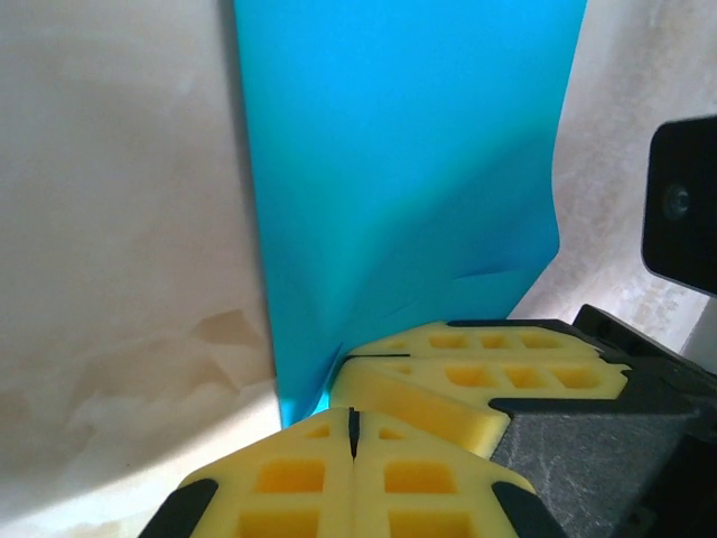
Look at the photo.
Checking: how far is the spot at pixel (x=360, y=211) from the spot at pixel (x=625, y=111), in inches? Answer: 4.7in
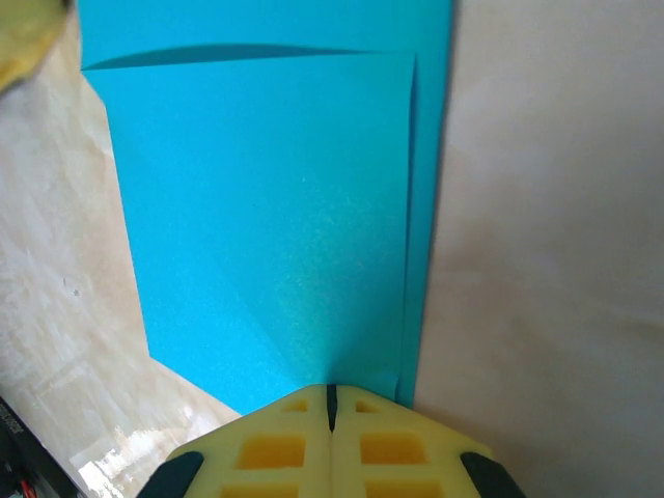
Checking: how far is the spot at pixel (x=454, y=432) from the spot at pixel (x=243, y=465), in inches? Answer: 1.4in
